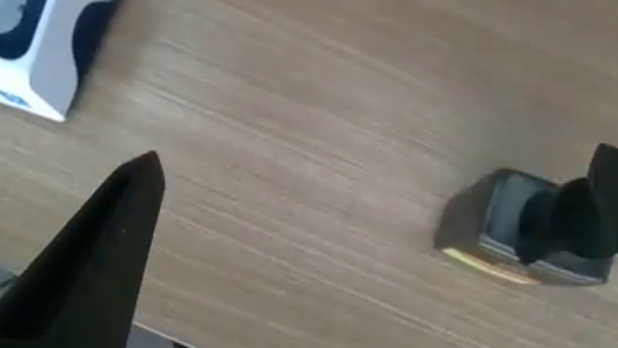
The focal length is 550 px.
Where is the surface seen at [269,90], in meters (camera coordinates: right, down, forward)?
(-0.025, -0.053, 0.350)

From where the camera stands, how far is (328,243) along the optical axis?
0.332 m

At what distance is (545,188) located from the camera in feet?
0.756

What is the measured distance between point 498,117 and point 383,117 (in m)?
0.074

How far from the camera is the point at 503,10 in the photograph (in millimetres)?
360

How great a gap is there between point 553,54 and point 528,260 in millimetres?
181

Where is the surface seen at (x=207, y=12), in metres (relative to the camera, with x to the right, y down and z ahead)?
(-0.065, -0.105, 0.361)

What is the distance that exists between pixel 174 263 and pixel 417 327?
0.151m

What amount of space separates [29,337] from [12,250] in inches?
11.42

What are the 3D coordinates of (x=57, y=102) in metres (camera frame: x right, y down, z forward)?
(-0.149, -0.043, 0.333)

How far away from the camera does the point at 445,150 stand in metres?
0.342

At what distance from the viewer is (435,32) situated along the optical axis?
0.357 meters

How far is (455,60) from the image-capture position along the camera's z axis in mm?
353

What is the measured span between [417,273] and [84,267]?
0.265 metres

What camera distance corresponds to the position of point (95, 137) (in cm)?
34.5

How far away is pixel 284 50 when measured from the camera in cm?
35.5

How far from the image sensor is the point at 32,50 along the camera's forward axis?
0.985 feet

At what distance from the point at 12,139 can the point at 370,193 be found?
0.735 feet
